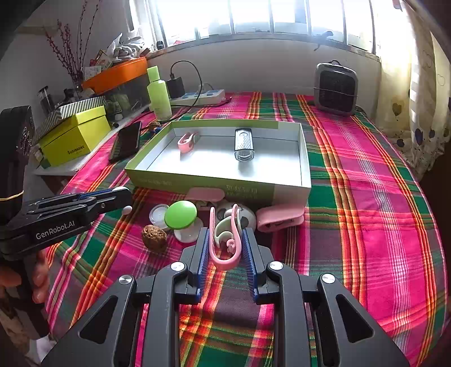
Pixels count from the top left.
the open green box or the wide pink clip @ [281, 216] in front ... the wide pink clip
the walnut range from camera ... 0.151m
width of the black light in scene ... 0.026m
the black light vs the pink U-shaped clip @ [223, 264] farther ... the black light
